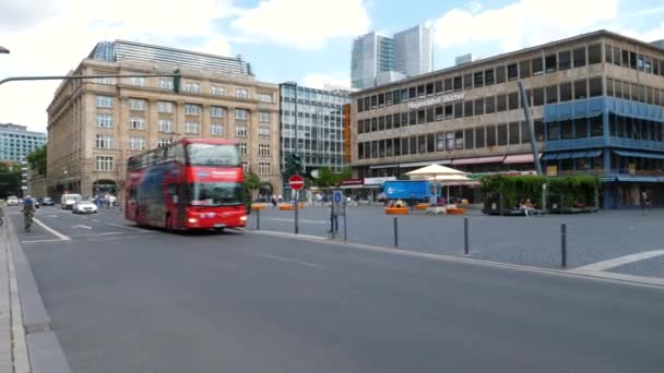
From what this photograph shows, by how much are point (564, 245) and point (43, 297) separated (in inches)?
412

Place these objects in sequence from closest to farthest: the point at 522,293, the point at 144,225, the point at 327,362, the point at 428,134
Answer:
1. the point at 327,362
2. the point at 522,293
3. the point at 144,225
4. the point at 428,134

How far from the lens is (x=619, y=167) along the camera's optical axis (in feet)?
164

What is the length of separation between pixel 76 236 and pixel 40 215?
27833 millimetres

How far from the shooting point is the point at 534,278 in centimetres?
1086

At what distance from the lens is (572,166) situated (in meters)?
51.7

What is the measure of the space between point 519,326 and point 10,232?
24775mm

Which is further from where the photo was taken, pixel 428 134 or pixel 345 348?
pixel 428 134

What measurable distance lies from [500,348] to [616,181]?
4935 centimetres

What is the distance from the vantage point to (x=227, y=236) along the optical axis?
22406 mm

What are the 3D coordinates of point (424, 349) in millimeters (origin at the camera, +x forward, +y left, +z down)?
(5793, -957, 1692)

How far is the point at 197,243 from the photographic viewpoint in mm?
18766

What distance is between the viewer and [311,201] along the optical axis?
252ft

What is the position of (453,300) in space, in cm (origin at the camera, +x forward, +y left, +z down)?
(846, -184, 173)

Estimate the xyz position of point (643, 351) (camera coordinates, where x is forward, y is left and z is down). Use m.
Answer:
(5.70, -3.18, 1.69)

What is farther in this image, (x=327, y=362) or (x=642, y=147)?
(x=642, y=147)

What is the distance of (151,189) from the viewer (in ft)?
83.3

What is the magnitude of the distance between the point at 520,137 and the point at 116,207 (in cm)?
4435

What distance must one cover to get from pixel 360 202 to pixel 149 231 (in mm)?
45767

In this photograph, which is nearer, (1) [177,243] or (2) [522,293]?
(2) [522,293]

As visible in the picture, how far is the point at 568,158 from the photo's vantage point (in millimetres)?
52062

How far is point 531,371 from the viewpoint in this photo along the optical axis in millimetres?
5062

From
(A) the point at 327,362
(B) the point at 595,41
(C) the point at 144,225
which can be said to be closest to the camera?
(A) the point at 327,362
